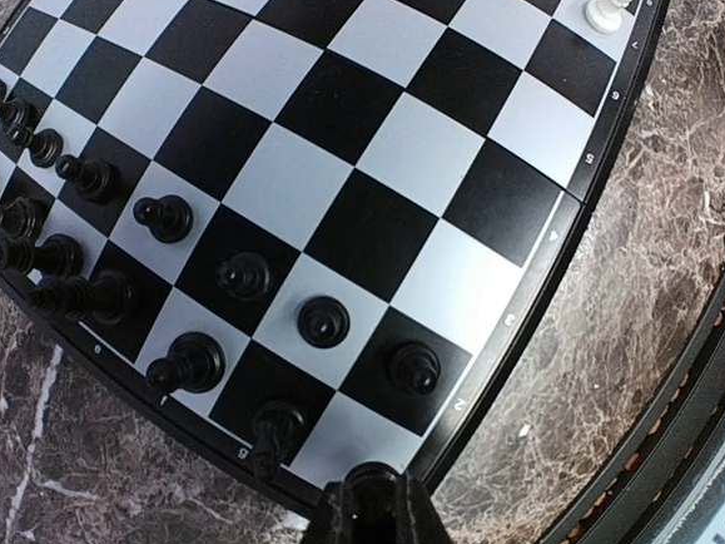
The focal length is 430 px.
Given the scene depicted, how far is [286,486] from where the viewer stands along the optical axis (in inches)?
5.11

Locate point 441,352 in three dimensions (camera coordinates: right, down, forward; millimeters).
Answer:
(25, 25, 132)

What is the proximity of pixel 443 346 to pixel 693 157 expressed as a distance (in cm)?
14.7

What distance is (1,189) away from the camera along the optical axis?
0.13m

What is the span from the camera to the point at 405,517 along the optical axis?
7.3 centimetres

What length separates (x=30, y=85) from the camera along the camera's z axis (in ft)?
0.45

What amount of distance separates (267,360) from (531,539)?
130 millimetres

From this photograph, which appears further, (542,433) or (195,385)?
(542,433)

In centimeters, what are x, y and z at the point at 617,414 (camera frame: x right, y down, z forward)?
(10.3, 5.8, 14.7)

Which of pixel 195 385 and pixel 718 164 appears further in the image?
pixel 718 164

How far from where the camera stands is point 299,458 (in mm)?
130

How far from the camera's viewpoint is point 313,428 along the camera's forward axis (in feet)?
0.43

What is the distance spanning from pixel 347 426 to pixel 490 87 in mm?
123

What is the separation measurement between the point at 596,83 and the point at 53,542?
1.037 feet

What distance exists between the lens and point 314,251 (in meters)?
0.13

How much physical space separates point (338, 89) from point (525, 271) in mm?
86

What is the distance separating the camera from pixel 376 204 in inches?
5.24

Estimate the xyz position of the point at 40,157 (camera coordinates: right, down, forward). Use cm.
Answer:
(-12.2, -4.3, 12.7)

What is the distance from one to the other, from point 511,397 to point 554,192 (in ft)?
0.25

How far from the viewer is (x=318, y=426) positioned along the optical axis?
0.13 m
